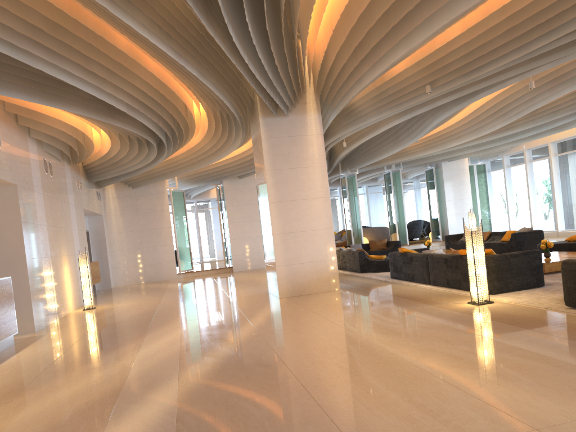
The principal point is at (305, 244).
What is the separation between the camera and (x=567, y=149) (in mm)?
17753

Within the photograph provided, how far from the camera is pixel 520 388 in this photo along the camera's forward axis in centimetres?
345

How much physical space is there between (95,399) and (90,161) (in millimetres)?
11761

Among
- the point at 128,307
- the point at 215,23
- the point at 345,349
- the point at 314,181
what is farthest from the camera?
the point at 128,307

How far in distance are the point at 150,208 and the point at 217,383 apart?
602 inches

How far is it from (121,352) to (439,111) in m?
8.85

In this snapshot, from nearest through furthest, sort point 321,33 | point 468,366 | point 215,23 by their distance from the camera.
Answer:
point 468,366 < point 215,23 < point 321,33

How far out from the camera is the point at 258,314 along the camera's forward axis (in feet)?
26.4

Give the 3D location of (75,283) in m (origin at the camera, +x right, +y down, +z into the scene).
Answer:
(-5.62, 0.94, 12.17)

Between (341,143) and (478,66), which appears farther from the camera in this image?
(341,143)

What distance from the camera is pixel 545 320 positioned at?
5.39 m

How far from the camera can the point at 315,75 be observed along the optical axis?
30.0ft

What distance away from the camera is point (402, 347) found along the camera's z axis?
4.93 meters

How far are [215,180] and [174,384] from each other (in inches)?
600

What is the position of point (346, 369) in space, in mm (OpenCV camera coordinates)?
(360, 1096, 4390)

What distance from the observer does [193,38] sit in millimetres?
6352

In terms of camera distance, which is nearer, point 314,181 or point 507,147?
point 314,181

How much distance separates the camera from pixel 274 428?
3230 millimetres

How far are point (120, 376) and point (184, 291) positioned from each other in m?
8.57

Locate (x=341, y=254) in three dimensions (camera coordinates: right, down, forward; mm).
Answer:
(1022, 277, 14211)

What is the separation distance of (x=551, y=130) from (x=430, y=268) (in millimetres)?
9844

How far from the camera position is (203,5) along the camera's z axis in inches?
203
